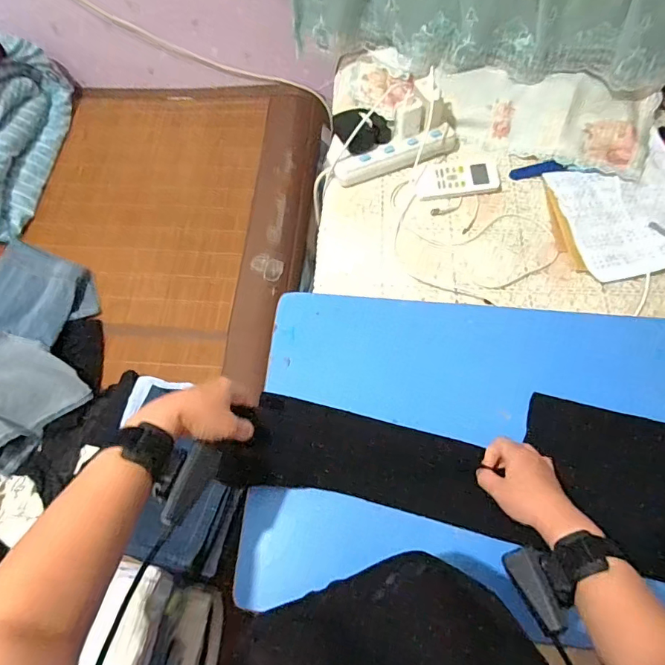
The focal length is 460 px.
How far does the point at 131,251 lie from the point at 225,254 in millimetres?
241

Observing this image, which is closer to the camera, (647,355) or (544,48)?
(647,355)

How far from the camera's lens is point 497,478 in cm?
49.5

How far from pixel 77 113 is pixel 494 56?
1137 millimetres

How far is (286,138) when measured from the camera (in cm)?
124.0

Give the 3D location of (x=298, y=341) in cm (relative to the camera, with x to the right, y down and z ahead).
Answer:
(-4.7, 1.2, 63.7)

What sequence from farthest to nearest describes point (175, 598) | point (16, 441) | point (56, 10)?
point (56, 10) → point (16, 441) → point (175, 598)

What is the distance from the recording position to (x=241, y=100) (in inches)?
52.02

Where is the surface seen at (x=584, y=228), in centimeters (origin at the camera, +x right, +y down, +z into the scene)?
(39.3, -16.2, 72.2)

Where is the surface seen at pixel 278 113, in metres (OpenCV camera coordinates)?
(-0.148, -0.600, 1.268)

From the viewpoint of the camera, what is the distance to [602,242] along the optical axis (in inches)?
27.85

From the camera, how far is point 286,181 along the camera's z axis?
1191mm

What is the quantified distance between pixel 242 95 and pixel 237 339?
765 mm

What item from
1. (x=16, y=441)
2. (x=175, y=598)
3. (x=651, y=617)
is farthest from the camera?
(x=16, y=441)

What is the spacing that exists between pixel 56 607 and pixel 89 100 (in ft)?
4.657

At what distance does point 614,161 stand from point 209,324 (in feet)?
2.739

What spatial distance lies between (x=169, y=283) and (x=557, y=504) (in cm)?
93.4

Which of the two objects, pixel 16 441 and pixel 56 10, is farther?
pixel 56 10

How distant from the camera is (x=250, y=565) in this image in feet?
1.711

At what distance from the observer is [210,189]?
3.929 feet

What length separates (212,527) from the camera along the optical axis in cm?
74.8

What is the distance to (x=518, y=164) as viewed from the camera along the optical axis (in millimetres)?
780

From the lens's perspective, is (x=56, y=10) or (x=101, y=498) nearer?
(x=101, y=498)
